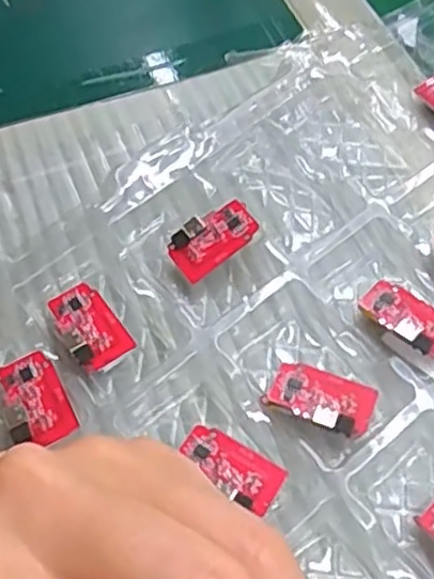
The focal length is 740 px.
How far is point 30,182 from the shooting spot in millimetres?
329

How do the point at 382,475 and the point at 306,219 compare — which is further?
the point at 306,219

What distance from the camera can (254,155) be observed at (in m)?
0.316

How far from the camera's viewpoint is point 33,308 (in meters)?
0.289

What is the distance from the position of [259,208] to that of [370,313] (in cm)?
6.4

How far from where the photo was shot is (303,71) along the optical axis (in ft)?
1.080

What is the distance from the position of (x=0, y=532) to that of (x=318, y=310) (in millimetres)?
175

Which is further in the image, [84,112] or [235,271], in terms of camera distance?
[84,112]

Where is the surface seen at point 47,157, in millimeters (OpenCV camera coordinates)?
(-77, -60, 335)

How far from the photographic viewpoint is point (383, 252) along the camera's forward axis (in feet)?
0.989

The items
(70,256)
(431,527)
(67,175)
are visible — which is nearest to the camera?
(431,527)

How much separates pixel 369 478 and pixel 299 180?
0.413 ft

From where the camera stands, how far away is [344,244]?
298mm

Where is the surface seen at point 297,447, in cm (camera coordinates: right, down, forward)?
(2.8, 5.4, 25.8)

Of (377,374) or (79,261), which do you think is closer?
(377,374)

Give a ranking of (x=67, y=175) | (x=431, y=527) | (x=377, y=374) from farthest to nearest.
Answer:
(x=67, y=175) → (x=377, y=374) → (x=431, y=527)

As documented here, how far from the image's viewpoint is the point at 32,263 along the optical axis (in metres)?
0.289

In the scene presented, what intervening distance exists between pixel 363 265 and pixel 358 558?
0.365 feet

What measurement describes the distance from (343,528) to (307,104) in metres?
0.182

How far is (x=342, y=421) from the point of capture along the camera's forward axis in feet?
0.835

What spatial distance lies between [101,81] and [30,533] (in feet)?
0.883

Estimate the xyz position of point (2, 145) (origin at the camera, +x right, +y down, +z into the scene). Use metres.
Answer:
(-0.100, -0.067, 0.341)

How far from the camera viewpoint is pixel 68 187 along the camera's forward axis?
0.327 meters
